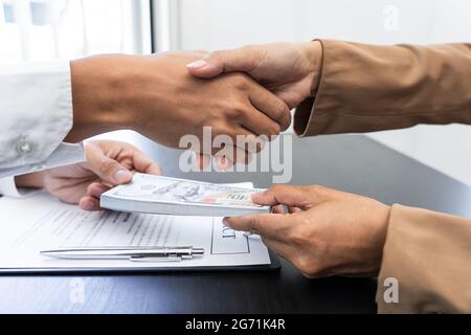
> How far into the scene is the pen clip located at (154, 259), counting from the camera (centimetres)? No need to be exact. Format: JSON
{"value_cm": 54}
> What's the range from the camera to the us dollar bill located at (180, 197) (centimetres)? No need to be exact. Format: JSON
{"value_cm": 59}
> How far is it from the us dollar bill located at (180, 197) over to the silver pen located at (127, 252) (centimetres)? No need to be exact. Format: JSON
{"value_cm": 8}
